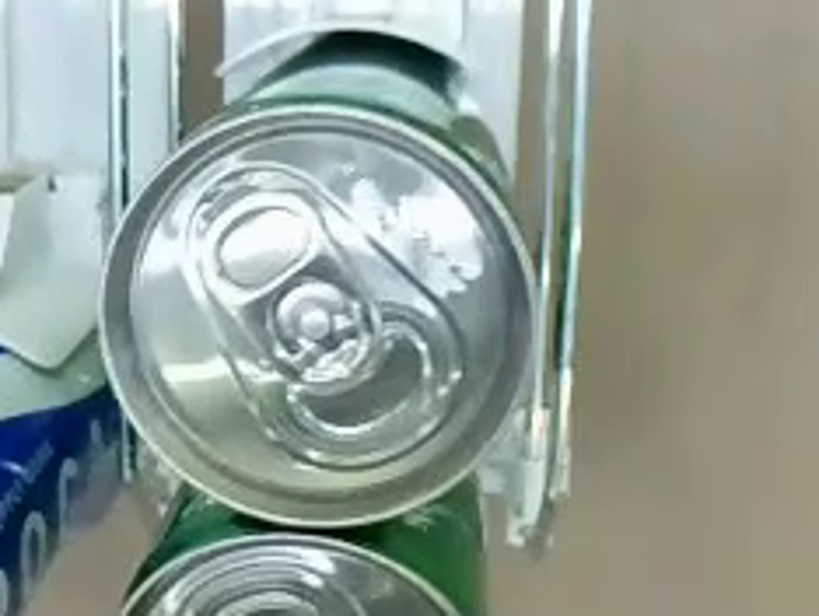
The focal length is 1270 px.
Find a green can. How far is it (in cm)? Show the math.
Location: (323, 309)
Edges: (208, 123), (433, 498)
Apparent size = √((433 − 208)² + (498 − 123)²) = 437 px
Actual size ≈ 5.1 cm
Distance = focal length × actual size / apparent size = 1270 × 5.1 / 437 = 14.8 cm
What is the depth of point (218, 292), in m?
0.143
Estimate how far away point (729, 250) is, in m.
0.288
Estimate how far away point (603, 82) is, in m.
0.278
